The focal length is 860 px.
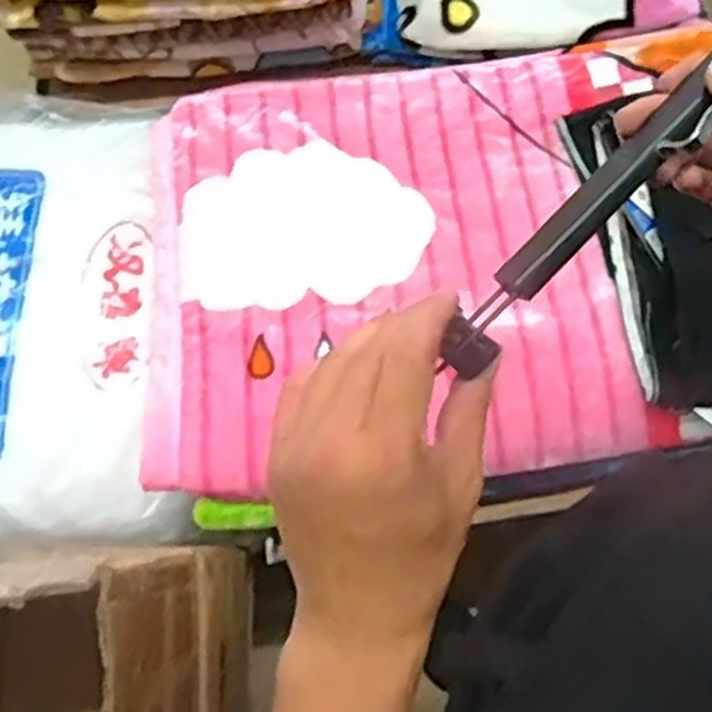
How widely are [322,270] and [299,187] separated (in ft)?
0.36

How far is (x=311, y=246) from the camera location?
1.03 meters

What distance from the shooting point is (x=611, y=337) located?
0.97m

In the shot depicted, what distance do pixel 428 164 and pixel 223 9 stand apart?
12.78 inches

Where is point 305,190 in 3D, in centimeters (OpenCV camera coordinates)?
(-6.0, -20.3, 104.2)

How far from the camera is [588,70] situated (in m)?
1.03

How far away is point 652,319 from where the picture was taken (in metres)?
0.94

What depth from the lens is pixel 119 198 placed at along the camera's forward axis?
1158 millimetres

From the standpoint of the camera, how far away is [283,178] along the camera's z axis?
1.04m

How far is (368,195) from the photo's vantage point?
3.398 feet

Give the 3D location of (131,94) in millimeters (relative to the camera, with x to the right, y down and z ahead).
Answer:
(-317, -374, 1227)

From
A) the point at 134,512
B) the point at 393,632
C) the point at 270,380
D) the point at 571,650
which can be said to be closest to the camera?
the point at 393,632

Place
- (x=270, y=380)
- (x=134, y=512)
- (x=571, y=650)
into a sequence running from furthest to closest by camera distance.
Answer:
(x=134, y=512)
(x=270, y=380)
(x=571, y=650)

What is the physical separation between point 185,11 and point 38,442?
55.1cm

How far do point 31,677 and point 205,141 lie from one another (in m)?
0.68

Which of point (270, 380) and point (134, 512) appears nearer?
point (270, 380)

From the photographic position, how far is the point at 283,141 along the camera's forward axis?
1.05 metres

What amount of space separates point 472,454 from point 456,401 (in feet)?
0.08

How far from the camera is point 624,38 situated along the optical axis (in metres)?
1.08

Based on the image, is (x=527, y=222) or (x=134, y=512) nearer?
(x=527, y=222)

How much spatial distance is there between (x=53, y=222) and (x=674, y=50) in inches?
32.95

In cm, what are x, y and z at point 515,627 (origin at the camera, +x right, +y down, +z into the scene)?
(9.9, 16.2, 54.9)
